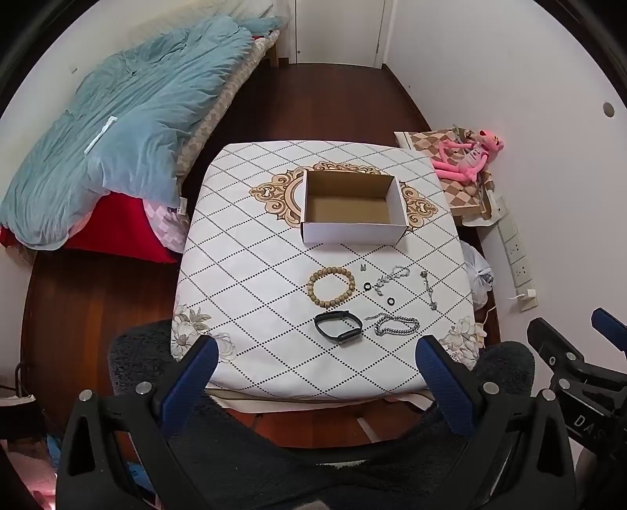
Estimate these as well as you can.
[request] Let's figure out how wide the black wristband is. Answer in centimetres.
[reply] 6.4 centimetres
[request] How far back from the lens is the white cardboard box (centimetres)?
[reply] 47.0 centimetres
[request] Measure how far the white diamond-patterned cloth at x=247, y=266 and the black wristband at x=340, y=314 are from each other. Answer in centimetres.
[reply] 18.3 centimetres
